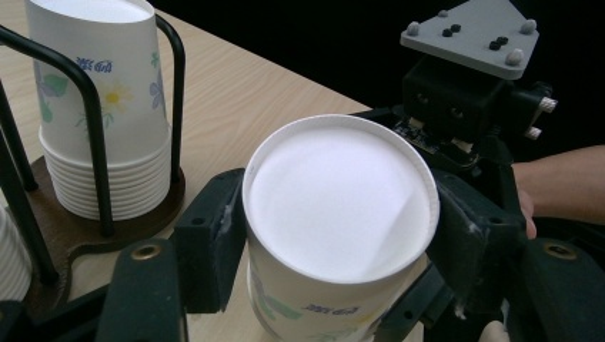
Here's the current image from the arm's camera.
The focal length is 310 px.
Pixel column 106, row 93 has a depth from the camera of 15.4 centimetres.
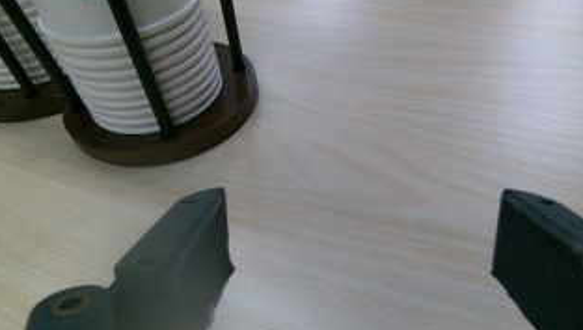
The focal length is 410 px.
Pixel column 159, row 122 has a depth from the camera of 19.9 centimetres.
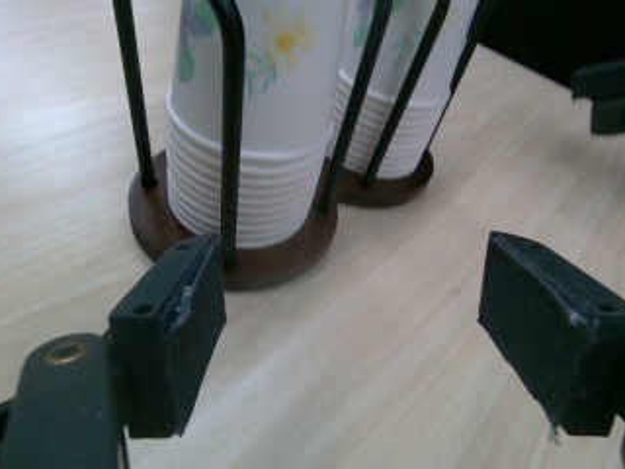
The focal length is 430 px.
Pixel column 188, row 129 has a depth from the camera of 16.6 centimetres.
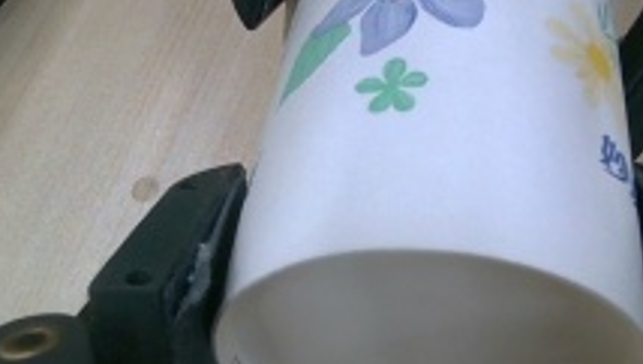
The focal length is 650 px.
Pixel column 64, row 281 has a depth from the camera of 14.8 centimetres.
